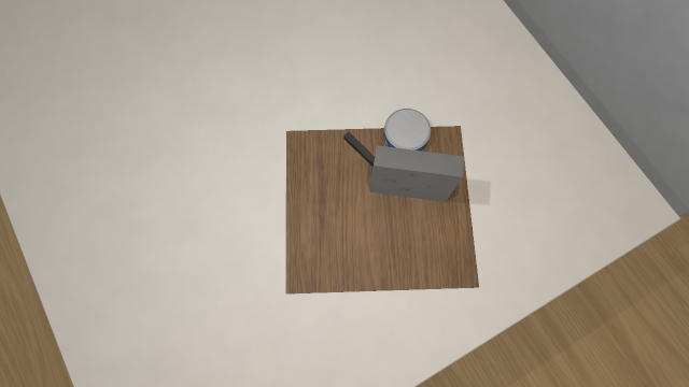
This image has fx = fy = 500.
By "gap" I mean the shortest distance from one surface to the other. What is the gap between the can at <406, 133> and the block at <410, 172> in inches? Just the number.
1.7
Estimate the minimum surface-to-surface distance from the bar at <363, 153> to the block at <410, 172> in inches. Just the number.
0.4
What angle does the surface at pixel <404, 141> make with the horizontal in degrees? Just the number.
2
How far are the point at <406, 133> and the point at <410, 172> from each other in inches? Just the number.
5.6
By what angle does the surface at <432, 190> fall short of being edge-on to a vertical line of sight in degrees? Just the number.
0
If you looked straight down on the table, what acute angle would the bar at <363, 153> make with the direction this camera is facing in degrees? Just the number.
44
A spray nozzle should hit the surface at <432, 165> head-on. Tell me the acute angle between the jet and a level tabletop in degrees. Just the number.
90
